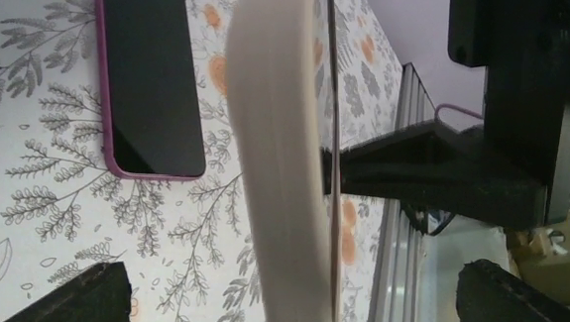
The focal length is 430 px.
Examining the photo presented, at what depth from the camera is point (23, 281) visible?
0.185 meters

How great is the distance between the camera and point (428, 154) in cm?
18.3

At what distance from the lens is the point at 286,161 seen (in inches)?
2.60

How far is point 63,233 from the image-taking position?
205 mm

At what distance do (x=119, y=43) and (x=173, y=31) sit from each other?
0.051 meters

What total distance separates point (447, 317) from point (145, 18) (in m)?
0.552

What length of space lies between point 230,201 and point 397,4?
0.639 meters

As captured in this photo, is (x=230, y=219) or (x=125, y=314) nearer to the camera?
(x=125, y=314)

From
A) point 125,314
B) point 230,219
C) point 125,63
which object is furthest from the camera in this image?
point 230,219

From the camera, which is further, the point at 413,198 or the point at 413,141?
the point at 413,141

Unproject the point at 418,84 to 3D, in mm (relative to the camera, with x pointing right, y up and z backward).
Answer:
(277, 159, -882)

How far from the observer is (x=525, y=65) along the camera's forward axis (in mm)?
150

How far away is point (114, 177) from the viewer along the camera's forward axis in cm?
23.6

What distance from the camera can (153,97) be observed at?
0.264 metres

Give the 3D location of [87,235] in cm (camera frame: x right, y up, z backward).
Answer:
(-9.8, -3.7, -21.5)

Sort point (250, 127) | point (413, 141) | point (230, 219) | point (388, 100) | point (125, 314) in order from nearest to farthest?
point (250, 127), point (125, 314), point (413, 141), point (230, 219), point (388, 100)

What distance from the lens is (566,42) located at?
13.1 centimetres

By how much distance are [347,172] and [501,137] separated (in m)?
0.065

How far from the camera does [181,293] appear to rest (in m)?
0.252

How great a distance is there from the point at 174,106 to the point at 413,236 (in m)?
0.422

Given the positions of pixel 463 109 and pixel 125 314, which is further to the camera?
pixel 463 109

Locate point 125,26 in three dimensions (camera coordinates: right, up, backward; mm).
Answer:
(-98, 83, -258)

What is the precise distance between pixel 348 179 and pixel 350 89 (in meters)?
0.426
